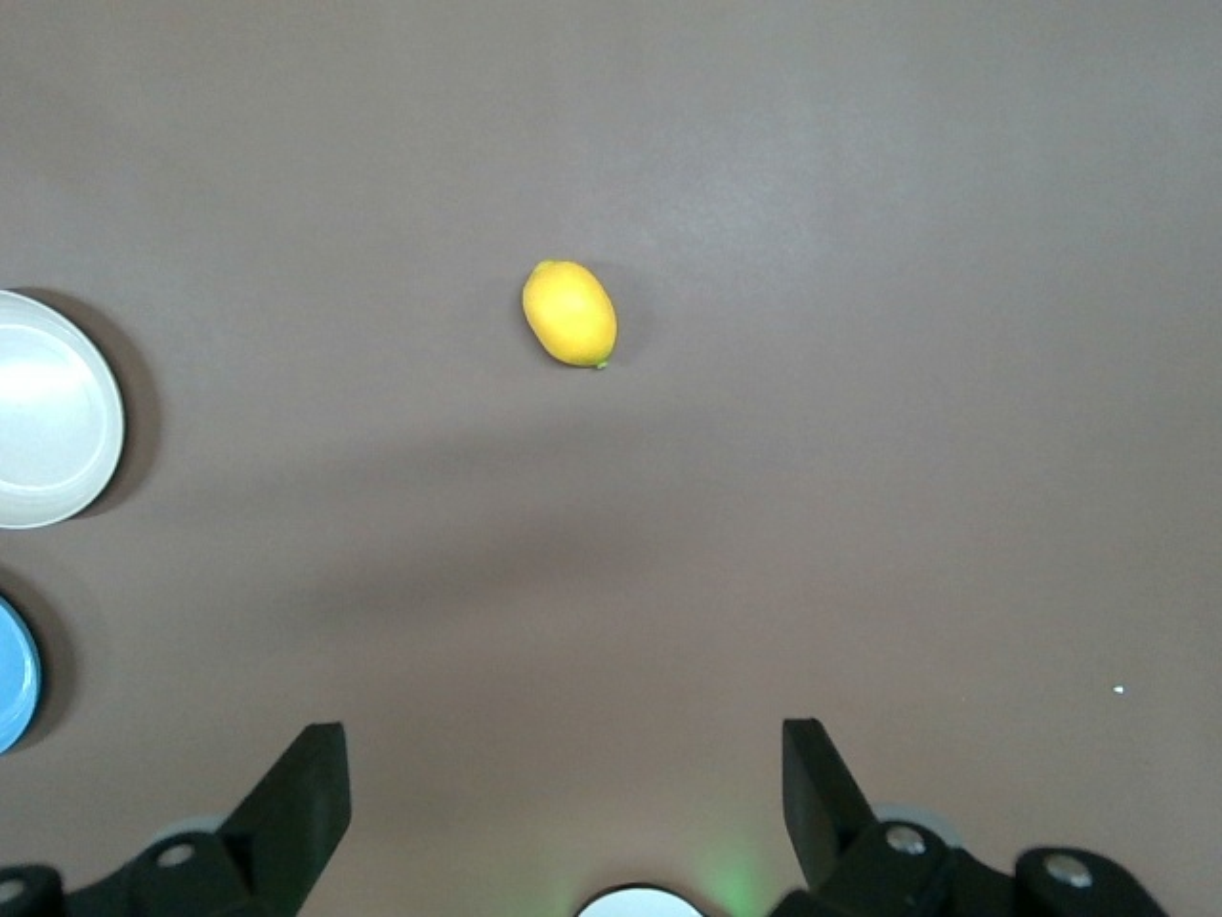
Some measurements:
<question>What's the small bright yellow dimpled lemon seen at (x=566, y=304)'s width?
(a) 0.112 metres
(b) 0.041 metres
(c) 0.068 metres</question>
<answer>(c)</answer>
